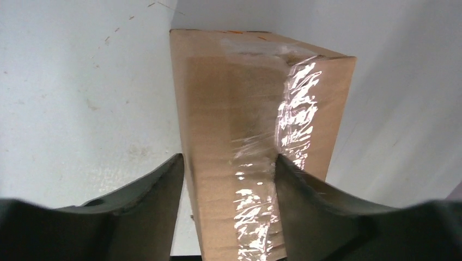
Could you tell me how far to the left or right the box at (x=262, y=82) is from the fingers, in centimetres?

Right 1.7 cm

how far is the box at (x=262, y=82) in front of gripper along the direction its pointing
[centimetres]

0.9 cm

